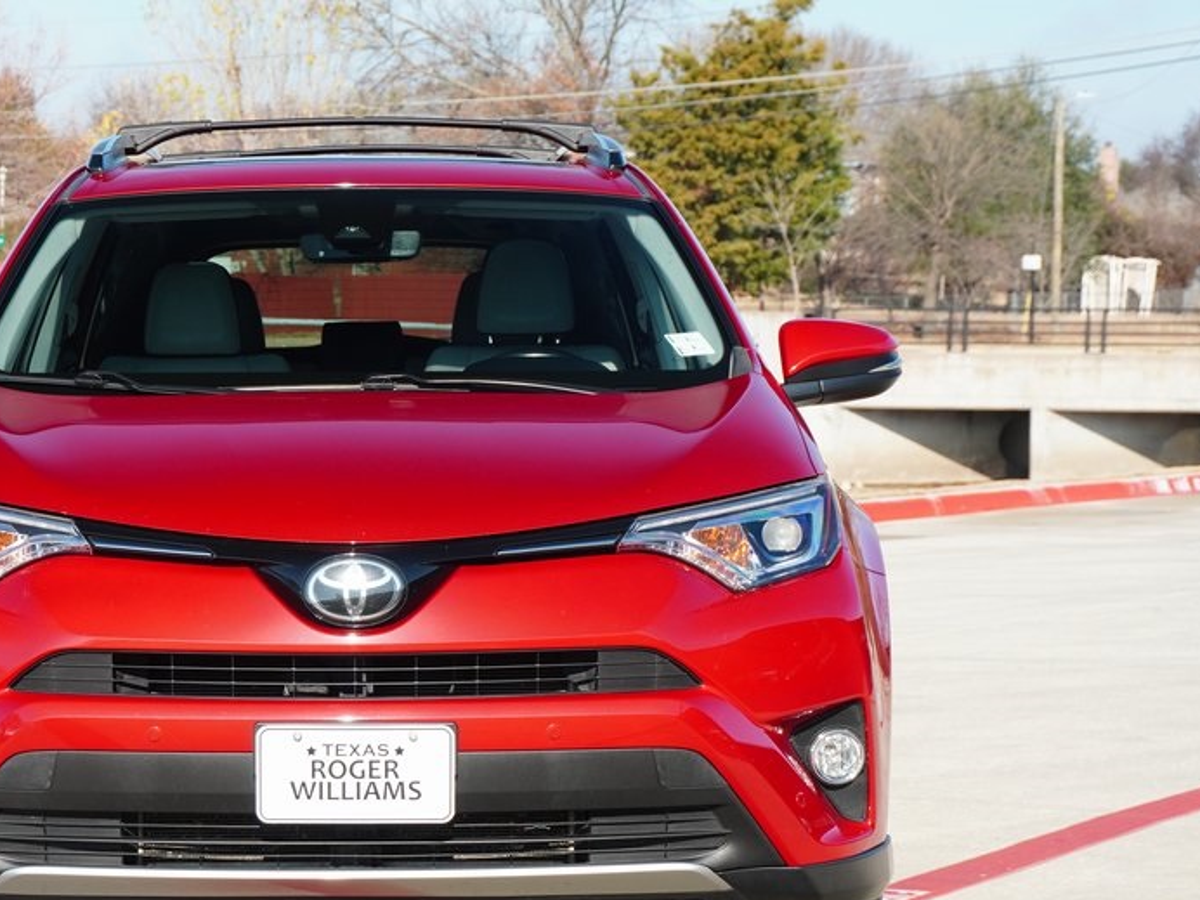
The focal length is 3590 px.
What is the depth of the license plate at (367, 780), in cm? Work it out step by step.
Edge pixels: (255, 773), (456, 773)
True size ≈ 30.7 cm
Size in pixels = 456 − 255 = 201 px
Distance from the camera = focal length × true size / size in pixels = 3590 × 30.7 / 201 = 548.3 cm
